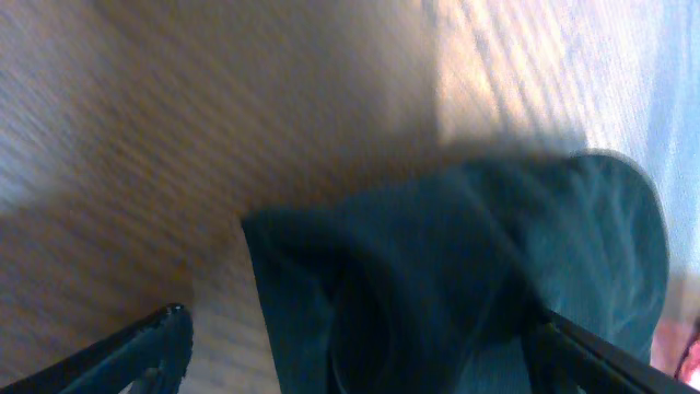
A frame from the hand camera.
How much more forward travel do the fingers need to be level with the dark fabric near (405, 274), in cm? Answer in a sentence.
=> To be level with the dark fabric near (405, 274), the gripper must still advance 2.0 cm.
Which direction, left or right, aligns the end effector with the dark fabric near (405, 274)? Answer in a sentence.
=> The side of the gripper that the dark fabric near (405, 274) is on is the right.
